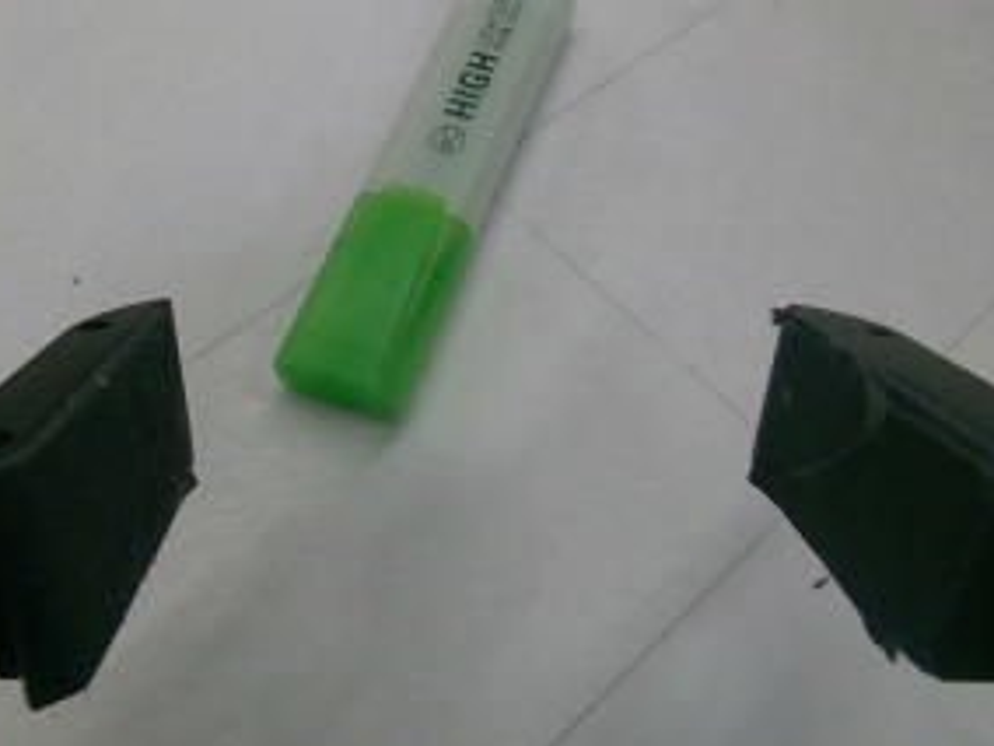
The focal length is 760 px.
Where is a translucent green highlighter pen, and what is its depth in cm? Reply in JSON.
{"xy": [358, 341], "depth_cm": 13.2}
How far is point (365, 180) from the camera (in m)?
0.150
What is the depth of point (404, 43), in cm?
18.0
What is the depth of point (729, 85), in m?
0.173
